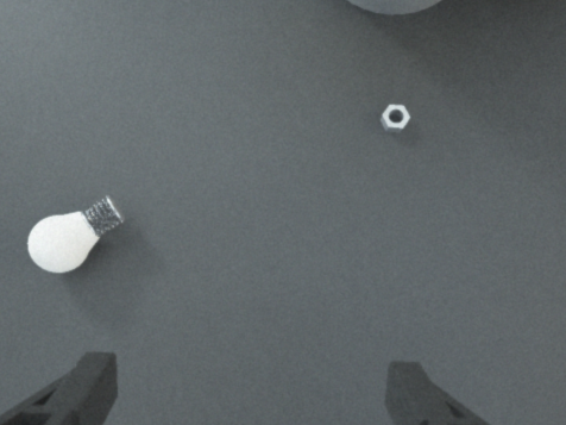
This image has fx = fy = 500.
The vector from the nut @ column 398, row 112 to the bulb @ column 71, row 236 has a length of 5.4 inches.
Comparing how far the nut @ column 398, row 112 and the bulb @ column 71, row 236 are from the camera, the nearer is the bulb.
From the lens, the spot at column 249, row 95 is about 8.5 inches away.
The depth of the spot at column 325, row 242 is 7.8 inches.
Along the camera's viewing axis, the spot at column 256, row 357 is 7.4 inches out.
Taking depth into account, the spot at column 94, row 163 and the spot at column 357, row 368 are 5.3 inches apart.
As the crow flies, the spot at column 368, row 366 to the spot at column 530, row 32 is 6.2 inches.
